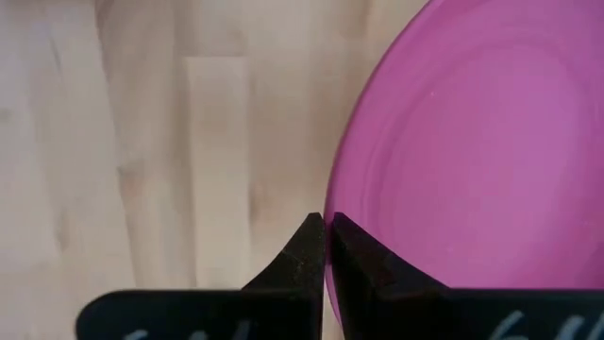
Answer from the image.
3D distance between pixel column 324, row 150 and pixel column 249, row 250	10.4 centimetres
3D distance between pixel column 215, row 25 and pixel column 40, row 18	10.2 centimetres
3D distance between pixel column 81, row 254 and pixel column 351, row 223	22.2 centimetres
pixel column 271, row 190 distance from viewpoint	24.9 centimetres
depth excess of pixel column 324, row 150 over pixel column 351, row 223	15.5 centimetres
